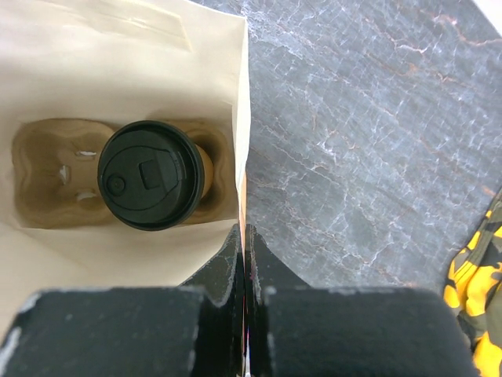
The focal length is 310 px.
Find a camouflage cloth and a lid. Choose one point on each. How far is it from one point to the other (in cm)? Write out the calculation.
Camouflage cloth: pixel (473, 290), depth ≈ 38.0 cm
Lid: pixel (150, 168), depth ≈ 22.5 cm
Gap in the image plane ≈ 38.1 cm
Depth gap = 38.0 − 22.5 = 15.5 cm
Straight-line distance = √(gap in the image plane² + depth gap²) = √(38.1² + 15.5²) = 41.1 cm
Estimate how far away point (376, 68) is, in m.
0.398
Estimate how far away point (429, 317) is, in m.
0.032
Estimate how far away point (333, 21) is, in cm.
39.4
